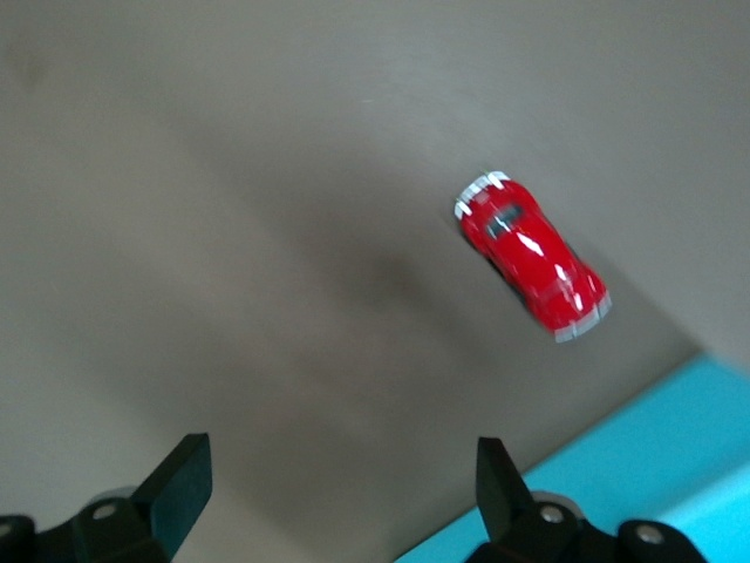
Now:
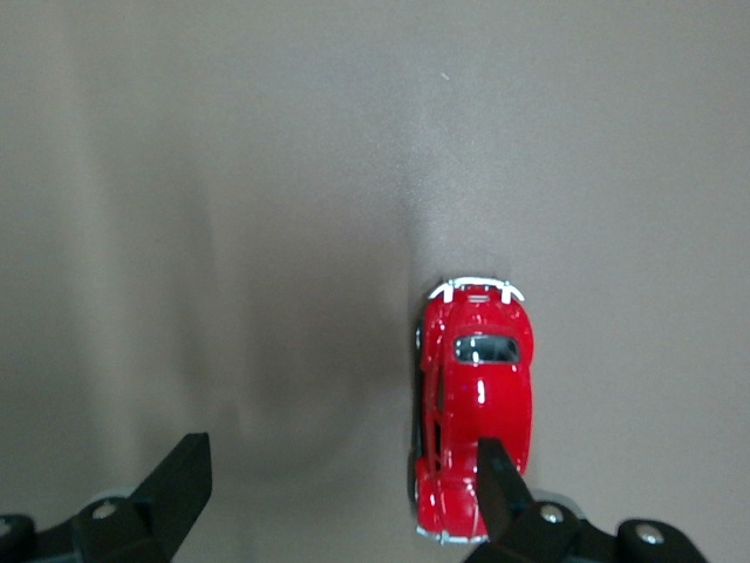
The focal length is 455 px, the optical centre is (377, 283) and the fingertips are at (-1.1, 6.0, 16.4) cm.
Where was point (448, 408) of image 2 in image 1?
[512, 265]
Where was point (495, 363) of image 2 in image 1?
[518, 223]
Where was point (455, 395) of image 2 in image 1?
[512, 256]
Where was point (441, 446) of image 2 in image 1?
[526, 288]
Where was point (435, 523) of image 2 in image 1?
[561, 323]
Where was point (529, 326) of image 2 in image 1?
[523, 189]
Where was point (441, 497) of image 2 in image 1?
[551, 310]
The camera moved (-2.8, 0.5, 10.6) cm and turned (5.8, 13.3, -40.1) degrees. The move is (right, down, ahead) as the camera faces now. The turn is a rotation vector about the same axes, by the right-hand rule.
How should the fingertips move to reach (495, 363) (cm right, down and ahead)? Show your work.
In image 1: (518, 223)
Lens distortion: small
With the camera's turn undone = (518, 223) rotated by (-5.8, -13.3, 40.1) degrees = (406, 333)
Shift in x = 406 − 495 = -89 px
Pixels from centre = 406 − 377 = 29 px
Depth = (focal length × move right − pixels from centre × move ahead) ÷ shift = (455 × (-2.8) − 29 × 10.6) ÷ (-89) = (-1274 − 307.4) ÷ (-89) = -1581.4 ÷ (-89) = 17.8 cm
Right of the camera = (x − centre x) × depth ÷ focal length = (495 − 377) × 17.8 ÷ 455 = 4.6 cm
Down from the camera = (y − centre y) × depth ÷ focal length = (363 − 283) × 17.8 ÷ 455 = 3.1 cm
From the fingertips = (right, down, depth) − fingertips = (4.6, 3.1, 17.8) − (-1.1, 6.0, 16.4) = (5.7, -2.9, 1.4) cm
Would closing now pinch that exact spot? no
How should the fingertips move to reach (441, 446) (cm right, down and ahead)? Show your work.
In image 1: (526, 288)
Lens distortion: small
With the camera's turn undone = (526, 288) rotated by (-5.8, -13.3, 40.1) degrees = (373, 387)
Shift in x = 373 − 441 = -68 px
Pixels from centre = 373 − 377 = -4 px
Depth = (focal length × move right − pixels from centre × move ahead) ÷ shift = (455 × (-2.8) − (-4) × 10.6) ÷ (-68) = (-1274 − (-42.4)) ÷ (-68) = -1231.6 ÷ (-68) = 18.1 cm
Right of the camera = (x − centre x) × depth ÷ focal length = (441 − 377) × 18.1 ÷ 455 = 2.5 cm
Down from the camera = (y − centre y) × depth ÷ focal length = (446 − 283) × 18.1 ÷ 455 = 6.5 cm
From the fingertips = (right, down, depth) − fingertips = (2.5, 6.5, 18.1) − (-1.1, 6.0, 16.4) = (3.6, 0.5, 1.7) cm
Would closing now pinch that exact spot? no
